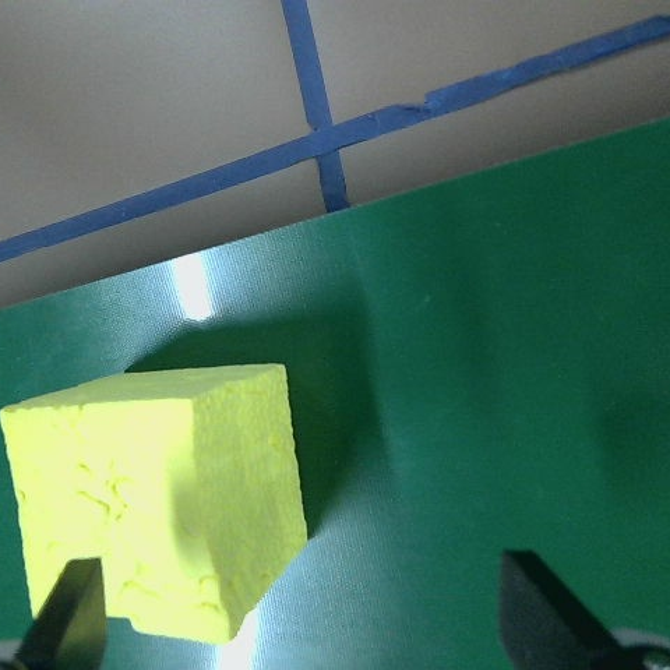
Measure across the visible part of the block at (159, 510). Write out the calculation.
Real size ~ 8.3 cm
Edge pixels: (21, 529), (300, 492)
Apparent size = sqrt((300 - 21)**2 + (529 - 492)**2) = 281 px
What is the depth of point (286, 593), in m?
0.21
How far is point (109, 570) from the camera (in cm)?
16.7
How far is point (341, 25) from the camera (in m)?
0.26
